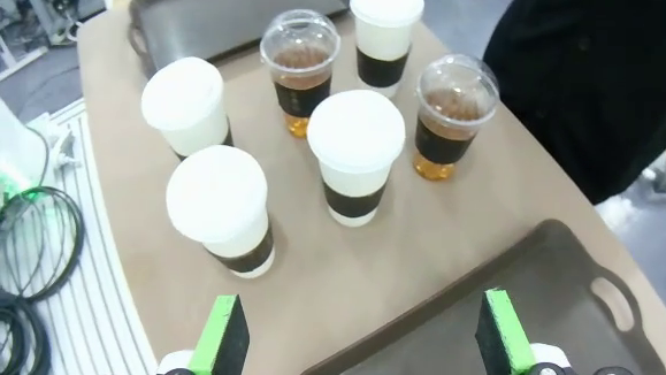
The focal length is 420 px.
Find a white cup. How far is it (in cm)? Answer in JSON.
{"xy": [387, 5], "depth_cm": 46.9}
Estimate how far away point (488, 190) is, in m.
0.544
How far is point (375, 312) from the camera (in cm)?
45.4
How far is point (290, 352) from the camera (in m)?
0.426
